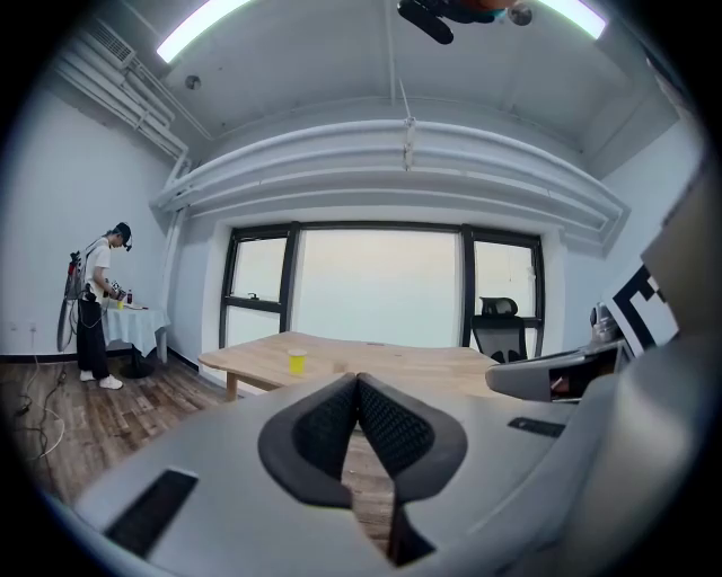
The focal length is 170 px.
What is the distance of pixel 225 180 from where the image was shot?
3.747 feet

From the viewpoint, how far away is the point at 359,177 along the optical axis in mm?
1201

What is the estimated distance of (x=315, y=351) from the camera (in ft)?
2.740

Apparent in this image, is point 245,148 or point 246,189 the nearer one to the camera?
point 245,148

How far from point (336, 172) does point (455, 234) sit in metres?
1.148

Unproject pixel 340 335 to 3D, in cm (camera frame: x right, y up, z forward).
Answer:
(-16.0, -46.3, 147.5)

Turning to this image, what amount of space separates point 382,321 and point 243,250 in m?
1.739

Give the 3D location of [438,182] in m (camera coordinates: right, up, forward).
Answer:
(0.630, 0.801, 1.148)

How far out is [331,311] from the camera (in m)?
1.514

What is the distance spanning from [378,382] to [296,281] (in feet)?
5.338

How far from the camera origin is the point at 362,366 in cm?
68.3

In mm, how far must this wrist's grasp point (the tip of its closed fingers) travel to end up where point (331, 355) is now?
760

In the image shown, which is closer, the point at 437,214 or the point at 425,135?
the point at 425,135

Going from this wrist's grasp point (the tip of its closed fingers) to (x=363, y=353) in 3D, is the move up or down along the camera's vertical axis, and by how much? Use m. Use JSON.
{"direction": "down", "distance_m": 0.320}

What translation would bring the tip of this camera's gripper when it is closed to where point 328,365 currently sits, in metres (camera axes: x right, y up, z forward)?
(-0.131, -0.293, 0.557)

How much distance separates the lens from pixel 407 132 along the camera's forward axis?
74.7 cm

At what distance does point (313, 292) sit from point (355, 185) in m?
1.011

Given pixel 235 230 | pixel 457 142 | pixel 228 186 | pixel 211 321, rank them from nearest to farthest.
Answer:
1. pixel 457 142
2. pixel 228 186
3. pixel 211 321
4. pixel 235 230

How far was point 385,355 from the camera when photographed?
84.8cm

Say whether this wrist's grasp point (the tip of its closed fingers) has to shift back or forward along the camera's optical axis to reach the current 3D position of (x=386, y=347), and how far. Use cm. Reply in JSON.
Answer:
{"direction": "forward", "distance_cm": 88.8}

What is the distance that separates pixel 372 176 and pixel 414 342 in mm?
1387

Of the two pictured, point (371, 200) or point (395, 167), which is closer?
point (395, 167)

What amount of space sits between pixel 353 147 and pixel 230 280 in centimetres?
183.8

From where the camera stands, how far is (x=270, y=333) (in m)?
1.558

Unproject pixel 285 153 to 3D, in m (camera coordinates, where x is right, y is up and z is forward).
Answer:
(-0.484, 0.874, 0.928)

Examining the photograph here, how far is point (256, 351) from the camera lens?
28.03 inches

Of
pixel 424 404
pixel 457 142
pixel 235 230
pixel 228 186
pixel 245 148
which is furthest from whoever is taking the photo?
pixel 235 230
